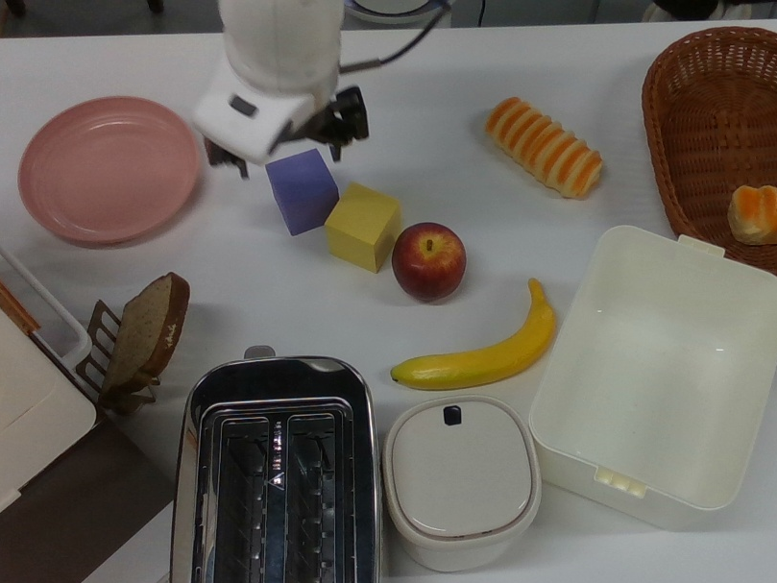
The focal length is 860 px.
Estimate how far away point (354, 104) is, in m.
0.776
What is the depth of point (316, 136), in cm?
79.3
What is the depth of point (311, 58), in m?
0.620
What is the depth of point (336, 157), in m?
0.863
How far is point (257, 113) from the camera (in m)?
0.652
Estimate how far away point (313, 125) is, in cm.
73.3
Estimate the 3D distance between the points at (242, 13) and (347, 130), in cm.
26.4
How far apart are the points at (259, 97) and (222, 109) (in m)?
0.030
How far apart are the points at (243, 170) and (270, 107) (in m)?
0.190
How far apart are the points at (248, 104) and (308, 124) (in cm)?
8.0
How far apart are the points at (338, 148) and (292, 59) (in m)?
0.239
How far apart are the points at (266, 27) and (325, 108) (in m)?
0.163
